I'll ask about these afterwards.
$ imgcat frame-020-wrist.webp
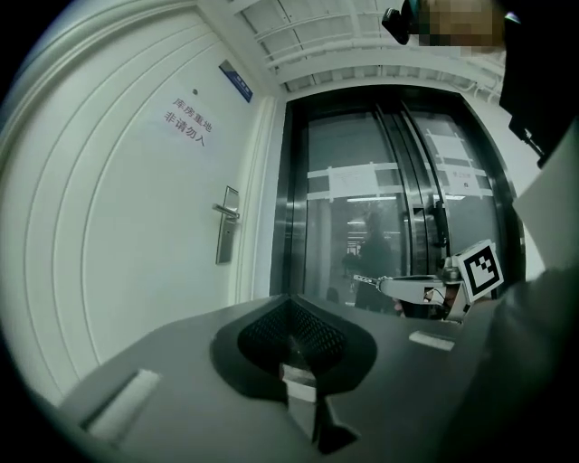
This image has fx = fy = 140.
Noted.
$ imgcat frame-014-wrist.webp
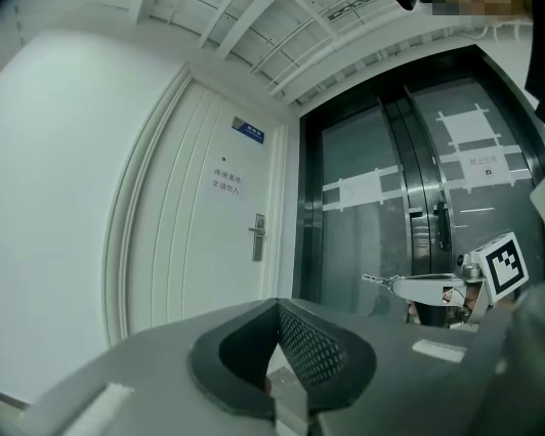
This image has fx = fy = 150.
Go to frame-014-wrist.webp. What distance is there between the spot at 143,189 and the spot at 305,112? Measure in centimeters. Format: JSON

{"result_cm": 171.0}

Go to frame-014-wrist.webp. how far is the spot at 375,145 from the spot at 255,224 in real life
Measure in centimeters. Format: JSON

{"result_cm": 109.6}

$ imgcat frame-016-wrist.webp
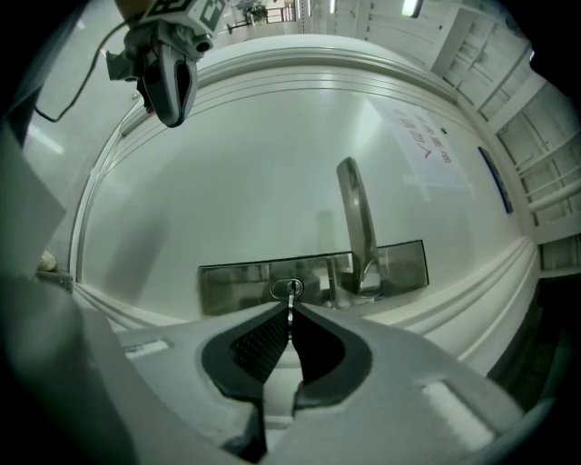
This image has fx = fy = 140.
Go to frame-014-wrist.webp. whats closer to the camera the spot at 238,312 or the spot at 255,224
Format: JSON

{"result": "spot at 238,312"}

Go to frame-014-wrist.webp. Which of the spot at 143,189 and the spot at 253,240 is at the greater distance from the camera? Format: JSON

{"result": "spot at 253,240"}

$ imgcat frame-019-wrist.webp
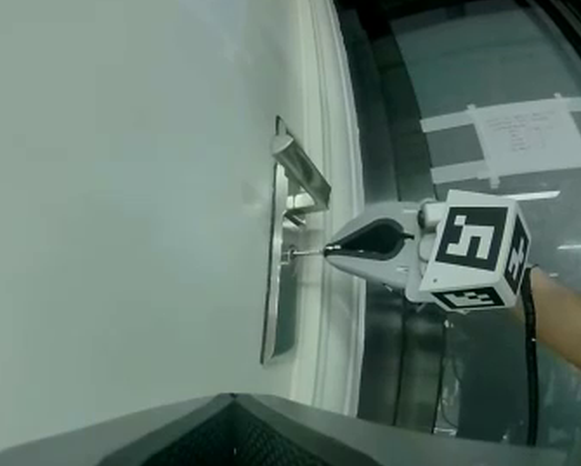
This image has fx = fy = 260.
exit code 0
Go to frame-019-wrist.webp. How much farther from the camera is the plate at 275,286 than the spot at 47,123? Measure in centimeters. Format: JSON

{"result_cm": 19.1}

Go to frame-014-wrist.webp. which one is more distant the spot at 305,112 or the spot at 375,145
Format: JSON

{"result": "spot at 305,112"}

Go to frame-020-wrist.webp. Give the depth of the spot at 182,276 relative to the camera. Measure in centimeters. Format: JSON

{"result_cm": 36.1}

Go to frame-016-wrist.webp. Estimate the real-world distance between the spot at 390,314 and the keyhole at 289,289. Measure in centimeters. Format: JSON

{"result_cm": 13.0}

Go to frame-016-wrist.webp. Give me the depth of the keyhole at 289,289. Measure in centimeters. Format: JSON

{"result_cm": 15.0}

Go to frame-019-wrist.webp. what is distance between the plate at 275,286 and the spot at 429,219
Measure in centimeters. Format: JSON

{"result_cm": 17.6}

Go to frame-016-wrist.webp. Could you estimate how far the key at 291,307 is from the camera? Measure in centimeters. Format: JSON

{"result_cm": 9.7}

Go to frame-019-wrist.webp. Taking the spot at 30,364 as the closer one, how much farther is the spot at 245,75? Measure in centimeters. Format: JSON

{"result_cm": 22.8}

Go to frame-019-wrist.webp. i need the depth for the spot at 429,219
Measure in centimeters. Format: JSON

{"result_cm": 23.5}

